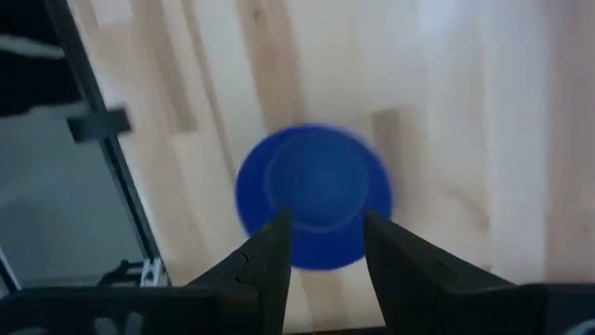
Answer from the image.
Query: Along the gripper's forward direction, how far do the fingertips have left to the blue bowl located at 313,196? In metres, please.
Result: Around 0.139 m forward.
Query: Hey, is the hand aimed at the blue bowl located at 313,196 to within about 0.03 m? (yes/no)
Result: No
